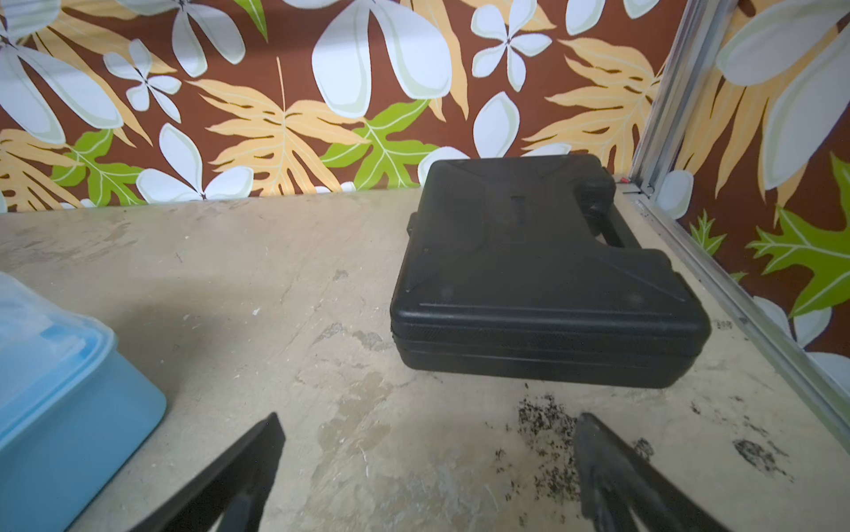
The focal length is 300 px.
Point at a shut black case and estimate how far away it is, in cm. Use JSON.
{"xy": [529, 276], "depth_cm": 19.8}
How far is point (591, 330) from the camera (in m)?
0.173
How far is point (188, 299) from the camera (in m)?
0.315
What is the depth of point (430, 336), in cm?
19.4
